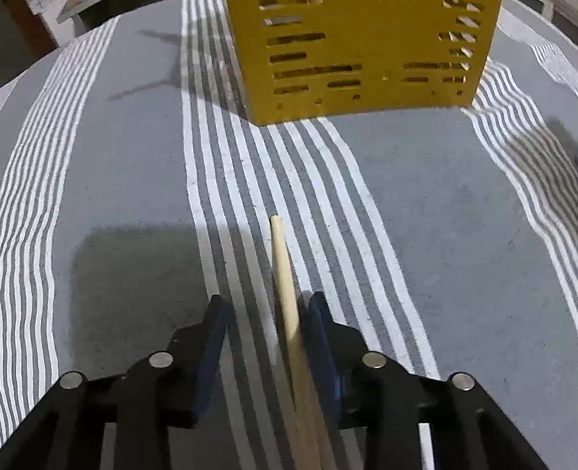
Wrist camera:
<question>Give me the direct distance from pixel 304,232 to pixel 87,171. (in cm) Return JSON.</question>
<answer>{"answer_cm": 14.5}</answer>
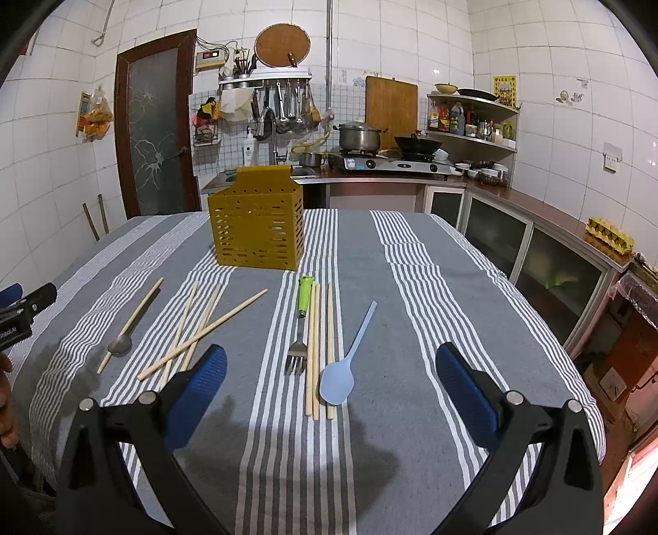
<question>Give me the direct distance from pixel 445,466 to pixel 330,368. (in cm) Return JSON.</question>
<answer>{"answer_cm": 14.7}</answer>
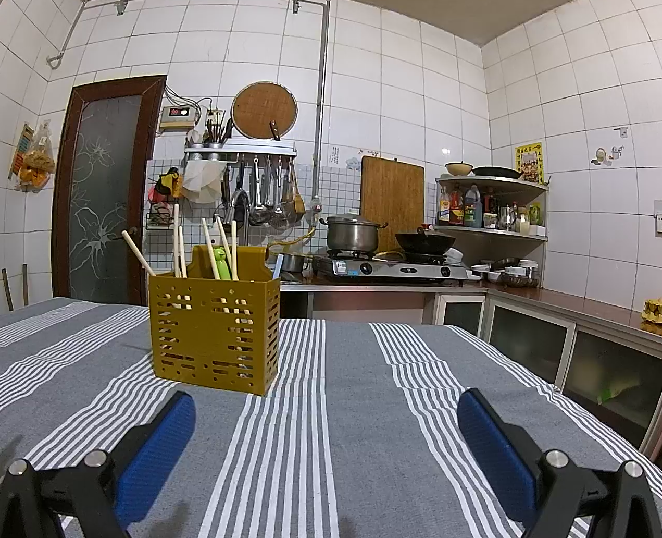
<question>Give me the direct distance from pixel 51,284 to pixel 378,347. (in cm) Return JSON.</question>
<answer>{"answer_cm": 191.9}</answer>
